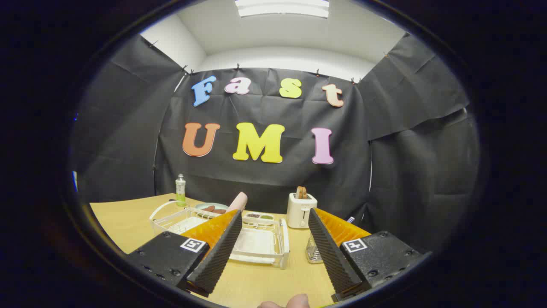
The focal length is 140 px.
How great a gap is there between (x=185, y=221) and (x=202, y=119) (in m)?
0.834

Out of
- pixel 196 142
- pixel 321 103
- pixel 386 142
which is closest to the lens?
pixel 386 142

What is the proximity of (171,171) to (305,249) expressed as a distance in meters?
1.061

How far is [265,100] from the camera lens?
96.2cm

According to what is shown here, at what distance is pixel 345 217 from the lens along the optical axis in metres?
0.846

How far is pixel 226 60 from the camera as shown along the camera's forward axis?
41.71 inches

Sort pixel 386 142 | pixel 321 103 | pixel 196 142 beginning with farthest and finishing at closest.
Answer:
1. pixel 321 103
2. pixel 196 142
3. pixel 386 142

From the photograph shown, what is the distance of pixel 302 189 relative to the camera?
63.4cm

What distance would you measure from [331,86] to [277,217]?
4.071ft

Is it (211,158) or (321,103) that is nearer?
(211,158)

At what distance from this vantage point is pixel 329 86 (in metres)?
1.005

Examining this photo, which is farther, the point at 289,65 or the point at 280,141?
the point at 289,65

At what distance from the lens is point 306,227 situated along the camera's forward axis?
520 millimetres

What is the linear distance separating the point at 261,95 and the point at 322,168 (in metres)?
0.770

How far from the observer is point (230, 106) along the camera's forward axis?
930 millimetres

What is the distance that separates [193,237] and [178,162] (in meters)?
1.039

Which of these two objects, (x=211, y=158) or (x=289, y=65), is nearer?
(x=211, y=158)

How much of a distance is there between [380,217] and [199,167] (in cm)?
132.2

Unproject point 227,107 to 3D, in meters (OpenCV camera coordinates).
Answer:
(-0.376, -0.429, 0.928)

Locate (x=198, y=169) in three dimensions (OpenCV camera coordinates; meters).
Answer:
(-0.562, 0.101, 0.862)

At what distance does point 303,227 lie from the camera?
1.708 ft

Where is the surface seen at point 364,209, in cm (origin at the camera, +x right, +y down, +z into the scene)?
(67.7, 46.6, 83.9)

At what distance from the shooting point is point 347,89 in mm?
1002
